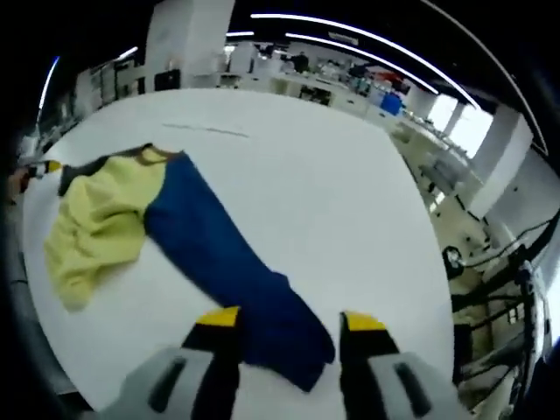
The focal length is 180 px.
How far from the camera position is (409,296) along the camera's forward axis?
0.195 metres

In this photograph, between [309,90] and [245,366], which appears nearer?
[245,366]

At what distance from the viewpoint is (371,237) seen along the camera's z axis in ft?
0.820

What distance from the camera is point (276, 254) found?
0.206 meters

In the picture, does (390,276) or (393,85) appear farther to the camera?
(393,85)

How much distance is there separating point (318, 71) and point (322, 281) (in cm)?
611.8

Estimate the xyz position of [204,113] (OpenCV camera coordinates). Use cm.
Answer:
(-27.3, -36.9, 47.4)

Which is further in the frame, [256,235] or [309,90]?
[309,90]

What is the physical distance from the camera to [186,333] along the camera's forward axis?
0.429 ft

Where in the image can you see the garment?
(101, 219)

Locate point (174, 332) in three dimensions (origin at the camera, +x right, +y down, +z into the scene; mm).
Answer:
(-107, 100, 128)

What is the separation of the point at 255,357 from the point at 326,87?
2521mm

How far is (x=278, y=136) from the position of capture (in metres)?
0.408

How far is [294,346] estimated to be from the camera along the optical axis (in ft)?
0.449

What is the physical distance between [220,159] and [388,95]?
249.2 cm

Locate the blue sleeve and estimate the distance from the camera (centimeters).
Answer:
(236, 262), 17.8 centimeters

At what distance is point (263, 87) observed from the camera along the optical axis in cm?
179.3

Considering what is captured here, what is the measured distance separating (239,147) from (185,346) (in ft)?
1.187

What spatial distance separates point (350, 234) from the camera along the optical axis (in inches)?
9.70
